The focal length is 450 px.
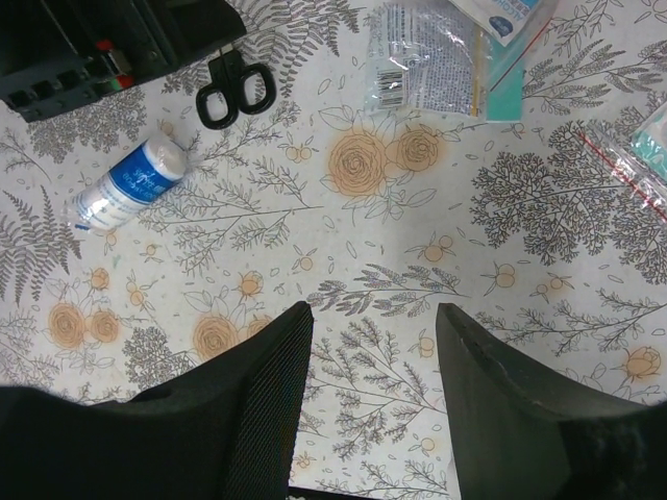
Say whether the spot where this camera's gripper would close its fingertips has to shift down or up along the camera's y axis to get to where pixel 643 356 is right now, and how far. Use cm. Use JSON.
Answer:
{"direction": "down", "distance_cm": 4.3}

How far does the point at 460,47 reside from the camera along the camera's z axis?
258 millimetres

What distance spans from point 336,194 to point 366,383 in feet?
0.43

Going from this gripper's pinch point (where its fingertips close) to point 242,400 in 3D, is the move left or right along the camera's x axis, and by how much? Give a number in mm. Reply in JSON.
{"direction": "left", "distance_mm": 29}

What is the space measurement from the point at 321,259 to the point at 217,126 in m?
0.12

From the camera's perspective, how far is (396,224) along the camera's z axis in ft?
0.97

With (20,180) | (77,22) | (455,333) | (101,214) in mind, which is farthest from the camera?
(20,180)

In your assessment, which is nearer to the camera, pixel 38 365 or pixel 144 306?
pixel 144 306

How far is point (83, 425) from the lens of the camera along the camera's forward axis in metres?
0.04

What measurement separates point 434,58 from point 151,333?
0.29 metres

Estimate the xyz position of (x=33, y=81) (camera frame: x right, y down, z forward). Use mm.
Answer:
(-132, -74, 212)

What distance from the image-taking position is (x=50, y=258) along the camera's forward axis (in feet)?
1.32

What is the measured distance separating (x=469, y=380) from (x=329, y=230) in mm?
221

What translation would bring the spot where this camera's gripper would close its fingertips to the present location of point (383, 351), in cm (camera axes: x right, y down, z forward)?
(2.1, 4.9, 15.6)

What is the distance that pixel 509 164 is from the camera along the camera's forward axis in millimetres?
266

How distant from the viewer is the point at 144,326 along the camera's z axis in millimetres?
375

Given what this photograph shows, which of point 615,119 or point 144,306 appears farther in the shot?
point 144,306

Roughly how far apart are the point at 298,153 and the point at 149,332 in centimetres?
18.9

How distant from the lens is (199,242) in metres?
0.35

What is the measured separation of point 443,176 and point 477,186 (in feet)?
0.07

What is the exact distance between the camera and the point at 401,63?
268 mm

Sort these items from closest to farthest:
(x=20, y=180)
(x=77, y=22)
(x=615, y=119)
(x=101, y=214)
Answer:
(x=77, y=22) < (x=615, y=119) < (x=101, y=214) < (x=20, y=180)

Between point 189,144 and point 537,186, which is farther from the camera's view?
point 189,144

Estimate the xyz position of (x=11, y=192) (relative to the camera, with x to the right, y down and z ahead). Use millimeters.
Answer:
(-275, -50, 414)

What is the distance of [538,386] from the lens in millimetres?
75

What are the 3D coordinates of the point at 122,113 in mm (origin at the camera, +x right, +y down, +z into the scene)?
(-163, -106, 366)

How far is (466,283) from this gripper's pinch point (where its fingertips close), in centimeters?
15.0
